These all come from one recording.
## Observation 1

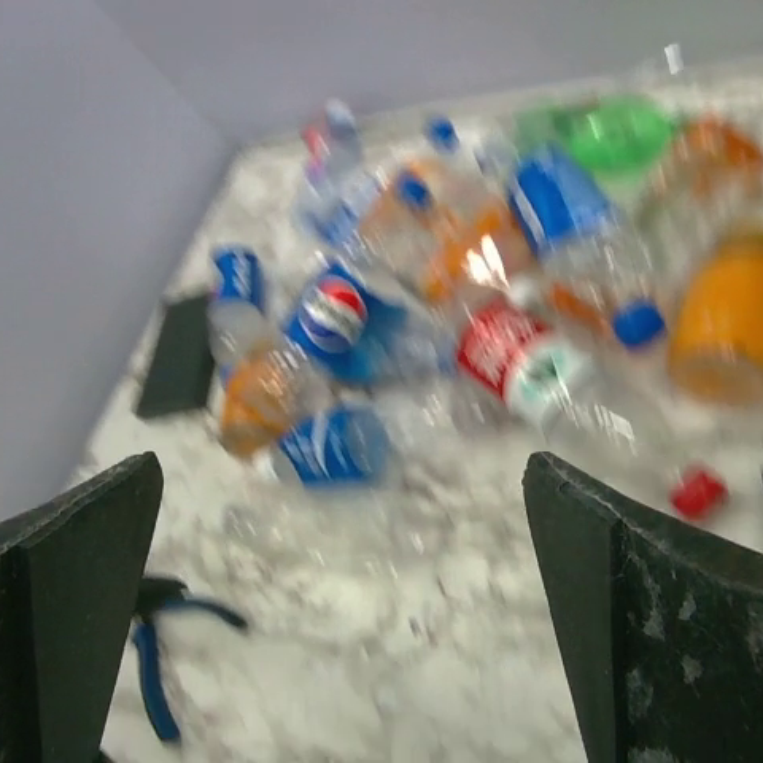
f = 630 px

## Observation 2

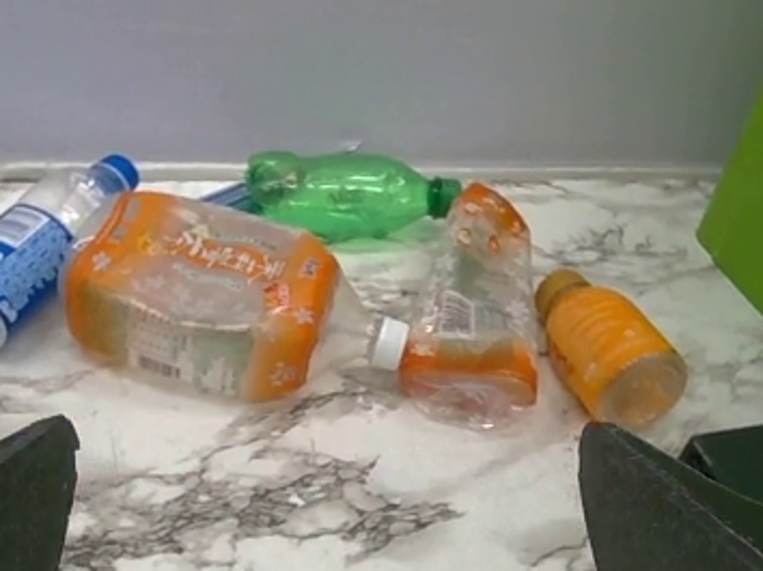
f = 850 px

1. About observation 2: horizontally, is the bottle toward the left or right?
right
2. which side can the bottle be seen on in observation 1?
right
